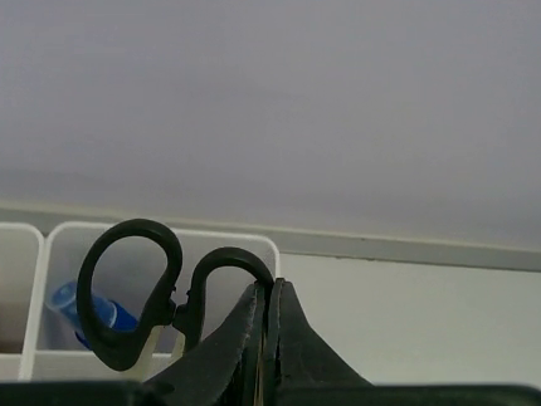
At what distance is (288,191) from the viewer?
1.318 feet

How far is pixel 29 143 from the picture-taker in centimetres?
36.2

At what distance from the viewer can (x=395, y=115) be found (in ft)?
1.15

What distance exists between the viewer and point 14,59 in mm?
315

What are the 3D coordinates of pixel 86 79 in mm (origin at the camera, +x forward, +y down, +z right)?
(326, -78, -117)

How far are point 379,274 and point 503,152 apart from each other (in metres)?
0.13

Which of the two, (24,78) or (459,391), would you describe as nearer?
(459,391)

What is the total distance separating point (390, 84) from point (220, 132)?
121mm

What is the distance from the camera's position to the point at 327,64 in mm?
321

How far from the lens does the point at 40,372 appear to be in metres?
0.19

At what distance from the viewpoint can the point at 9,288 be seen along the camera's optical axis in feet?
0.74

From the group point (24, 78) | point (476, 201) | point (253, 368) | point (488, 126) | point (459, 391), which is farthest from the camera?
point (476, 201)

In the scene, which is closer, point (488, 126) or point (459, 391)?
point (459, 391)

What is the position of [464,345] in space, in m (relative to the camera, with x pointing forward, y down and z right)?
(0.348, 0.103, 0.141)

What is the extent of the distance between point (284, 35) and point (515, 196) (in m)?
0.24

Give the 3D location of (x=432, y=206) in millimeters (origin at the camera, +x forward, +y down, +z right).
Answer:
(417, 3, 137)

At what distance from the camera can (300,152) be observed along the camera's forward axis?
37.3 cm

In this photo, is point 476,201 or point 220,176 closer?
point 220,176

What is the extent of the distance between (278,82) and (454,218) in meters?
0.20

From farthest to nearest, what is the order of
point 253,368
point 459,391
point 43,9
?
point 43,9
point 253,368
point 459,391

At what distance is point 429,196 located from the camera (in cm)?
40.9

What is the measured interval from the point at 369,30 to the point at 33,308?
0.24 meters
